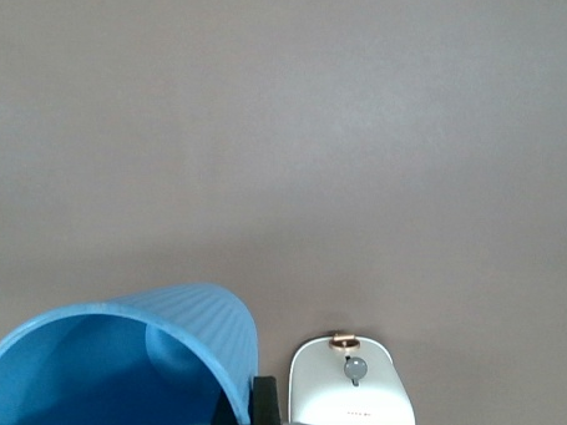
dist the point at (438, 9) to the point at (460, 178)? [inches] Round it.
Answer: about 8 in
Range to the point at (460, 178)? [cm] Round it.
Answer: about 62 cm
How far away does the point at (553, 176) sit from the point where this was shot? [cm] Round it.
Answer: about 61 cm
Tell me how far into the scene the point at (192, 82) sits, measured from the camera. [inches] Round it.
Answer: about 24 in
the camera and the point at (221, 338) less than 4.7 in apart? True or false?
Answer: false
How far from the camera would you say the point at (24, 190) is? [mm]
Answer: about 634 mm
